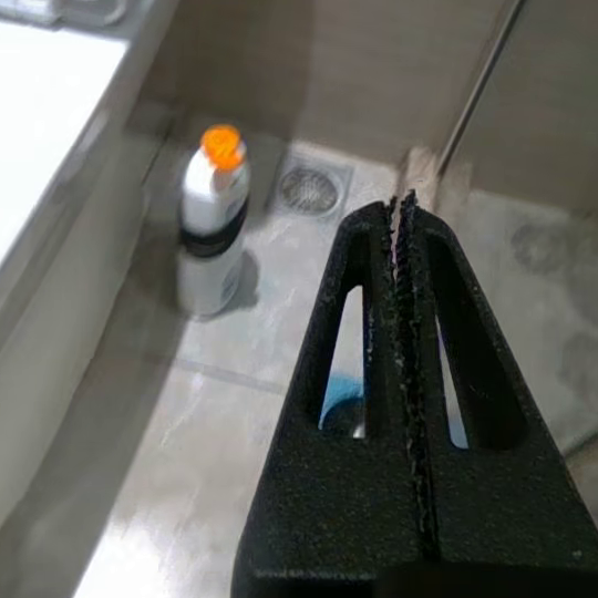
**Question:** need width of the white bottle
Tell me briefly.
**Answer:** In reality, the white bottle is 6.3cm wide.

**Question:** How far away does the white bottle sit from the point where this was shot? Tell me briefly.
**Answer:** The white bottle appears at a camera distance of 62.9cm.

